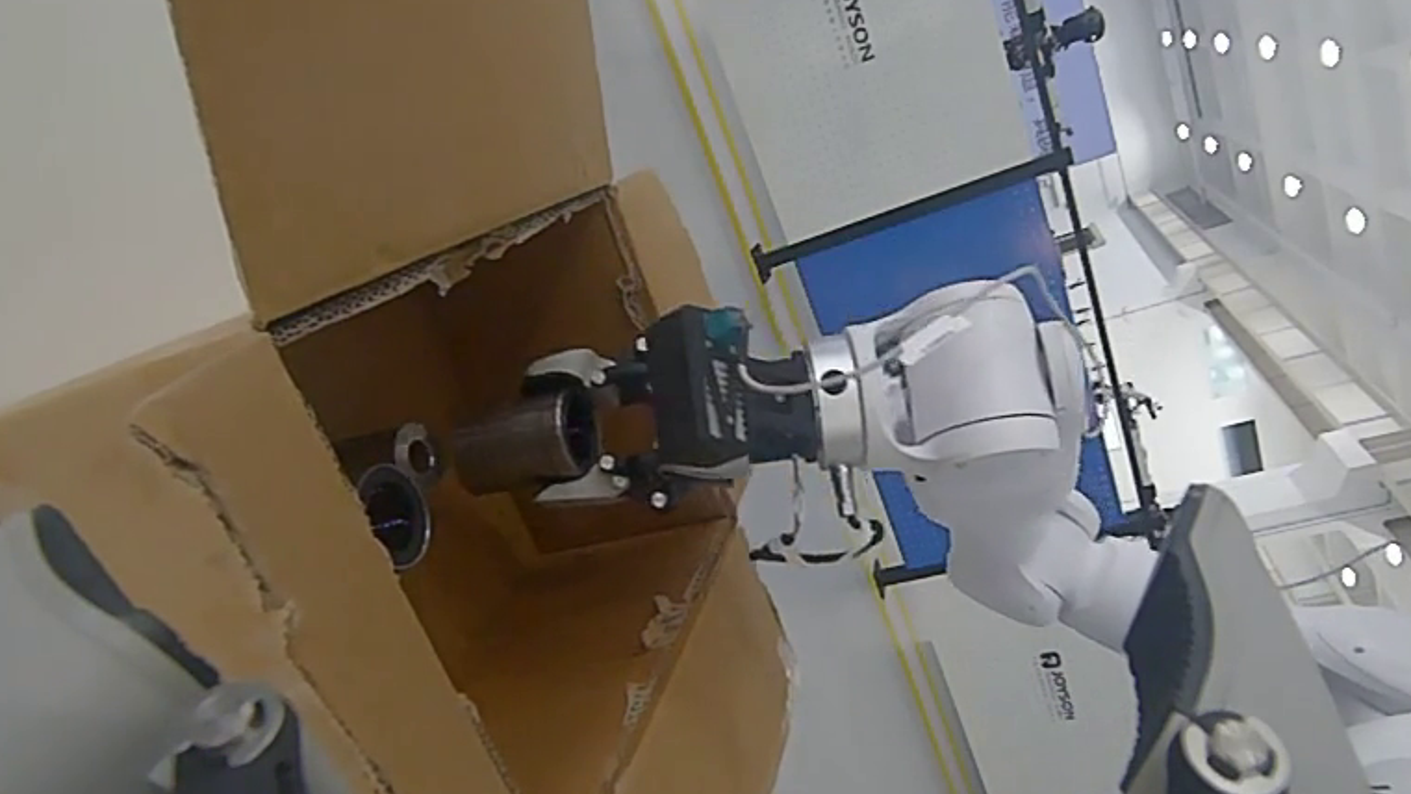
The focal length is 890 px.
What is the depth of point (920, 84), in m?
2.93
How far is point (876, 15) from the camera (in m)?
2.86
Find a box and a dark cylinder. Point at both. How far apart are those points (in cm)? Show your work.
Box: at (557, 711), depth ~ 44.0 cm
Dark cylinder: at (549, 438), depth ~ 47.4 cm
Offset across the image ~ 13.6 cm
Depth offset = 47.4 - 44.0 = 3.4 cm
Total distance = sqrt(offset across the image**2 + depth offset**2) = sqrt(13.6**2 + 3.4**2) = 14.0 cm
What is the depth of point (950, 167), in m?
3.05
